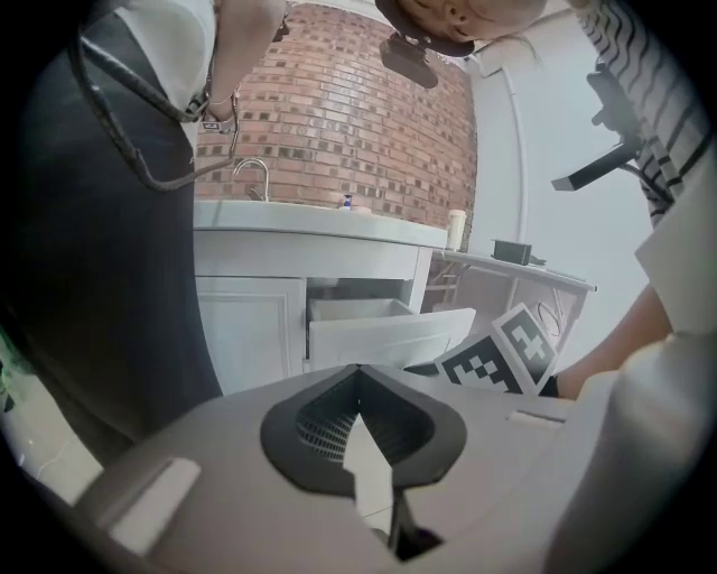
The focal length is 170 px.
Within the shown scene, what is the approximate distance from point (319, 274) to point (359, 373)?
278mm

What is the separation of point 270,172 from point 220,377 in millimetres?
785

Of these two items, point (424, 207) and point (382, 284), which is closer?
point (382, 284)

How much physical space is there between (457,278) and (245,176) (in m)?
1.371

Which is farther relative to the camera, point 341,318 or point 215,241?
point 341,318

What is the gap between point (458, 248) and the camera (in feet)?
2.335

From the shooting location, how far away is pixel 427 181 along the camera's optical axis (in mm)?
897

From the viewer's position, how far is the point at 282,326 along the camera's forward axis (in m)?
0.358

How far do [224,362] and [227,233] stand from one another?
30.6cm

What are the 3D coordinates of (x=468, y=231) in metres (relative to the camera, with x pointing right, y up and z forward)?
(0.862, 0.415, 1.151)

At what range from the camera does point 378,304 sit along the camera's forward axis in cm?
43.0

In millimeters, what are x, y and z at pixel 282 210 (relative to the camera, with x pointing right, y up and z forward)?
(-128, 126, 259)

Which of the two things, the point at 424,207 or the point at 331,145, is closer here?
the point at 331,145

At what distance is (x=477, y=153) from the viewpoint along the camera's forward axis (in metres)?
0.983

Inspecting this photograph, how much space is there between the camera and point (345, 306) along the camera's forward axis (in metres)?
0.398

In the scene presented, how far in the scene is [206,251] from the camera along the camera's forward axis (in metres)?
0.253

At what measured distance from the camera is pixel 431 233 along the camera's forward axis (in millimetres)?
384

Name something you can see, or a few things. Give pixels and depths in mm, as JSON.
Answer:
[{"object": "faucet", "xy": [266, 193], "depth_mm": 585}]
